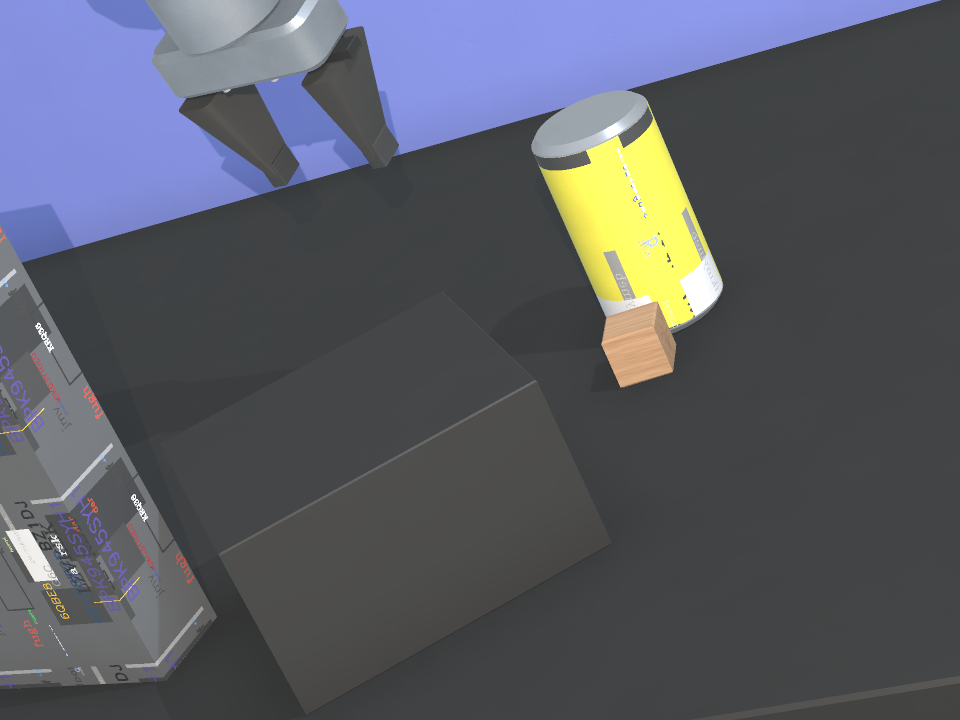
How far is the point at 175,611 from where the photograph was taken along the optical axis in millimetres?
1218

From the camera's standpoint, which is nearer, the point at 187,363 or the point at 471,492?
the point at 471,492

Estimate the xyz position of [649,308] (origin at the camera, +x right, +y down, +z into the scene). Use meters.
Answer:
(0.089, -0.027, 1.280)

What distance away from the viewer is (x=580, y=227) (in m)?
1.292

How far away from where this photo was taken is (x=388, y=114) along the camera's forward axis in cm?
172.8

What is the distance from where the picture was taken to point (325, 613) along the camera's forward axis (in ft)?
3.644

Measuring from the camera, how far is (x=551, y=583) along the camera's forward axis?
113.7 centimetres

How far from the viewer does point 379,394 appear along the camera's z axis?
1.164 meters

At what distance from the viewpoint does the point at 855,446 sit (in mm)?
1132

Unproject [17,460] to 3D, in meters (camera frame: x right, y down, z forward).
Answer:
(-0.220, 0.048, 1.160)

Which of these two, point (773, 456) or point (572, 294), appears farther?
point (572, 294)

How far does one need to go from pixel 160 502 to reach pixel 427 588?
316 mm

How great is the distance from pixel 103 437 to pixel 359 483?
0.161m

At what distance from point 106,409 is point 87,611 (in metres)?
0.363

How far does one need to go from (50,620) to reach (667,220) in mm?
380

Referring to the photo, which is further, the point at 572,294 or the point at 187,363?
the point at 187,363

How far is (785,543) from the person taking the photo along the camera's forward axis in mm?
1084
